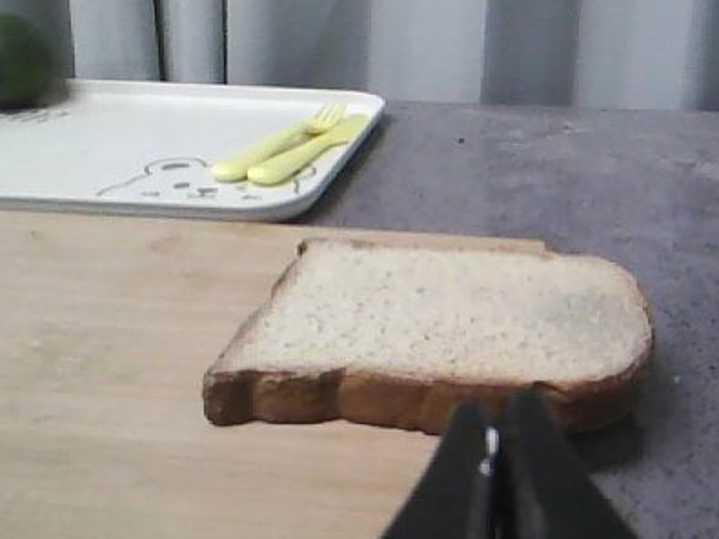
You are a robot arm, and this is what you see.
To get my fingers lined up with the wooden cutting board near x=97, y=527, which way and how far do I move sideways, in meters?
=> Left 0.105 meters
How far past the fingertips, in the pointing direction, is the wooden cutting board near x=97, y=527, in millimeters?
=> ~92 millimeters
